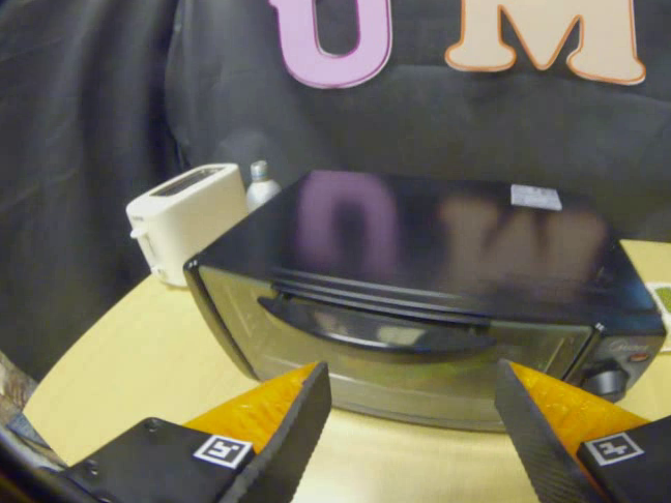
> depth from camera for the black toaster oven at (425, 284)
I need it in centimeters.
18.8 cm
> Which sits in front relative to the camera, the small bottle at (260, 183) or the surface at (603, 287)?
the surface at (603, 287)
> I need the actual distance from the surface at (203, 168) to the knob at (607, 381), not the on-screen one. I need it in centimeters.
72.3 cm
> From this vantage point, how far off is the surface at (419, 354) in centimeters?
16.2 cm
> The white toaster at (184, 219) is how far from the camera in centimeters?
49.5 cm
